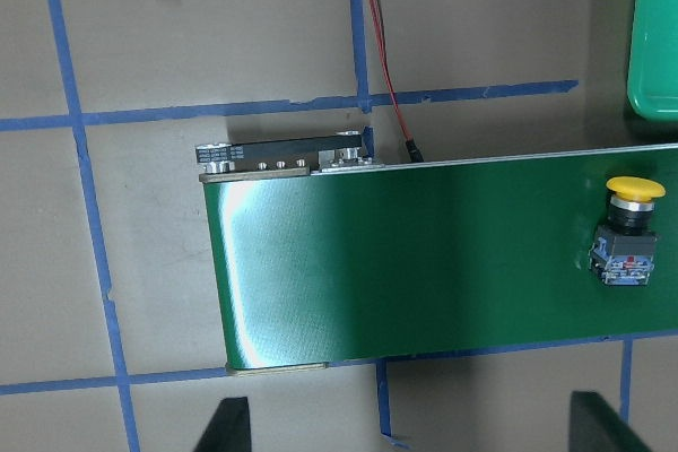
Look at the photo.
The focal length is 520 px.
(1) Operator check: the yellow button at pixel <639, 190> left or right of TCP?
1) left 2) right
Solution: 2)
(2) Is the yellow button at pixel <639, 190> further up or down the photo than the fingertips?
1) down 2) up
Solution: 2)
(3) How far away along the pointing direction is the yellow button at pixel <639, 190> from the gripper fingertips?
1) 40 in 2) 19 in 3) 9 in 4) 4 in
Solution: 3)
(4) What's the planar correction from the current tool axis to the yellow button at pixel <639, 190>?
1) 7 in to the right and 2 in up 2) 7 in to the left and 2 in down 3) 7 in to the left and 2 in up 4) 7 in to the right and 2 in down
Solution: 1)
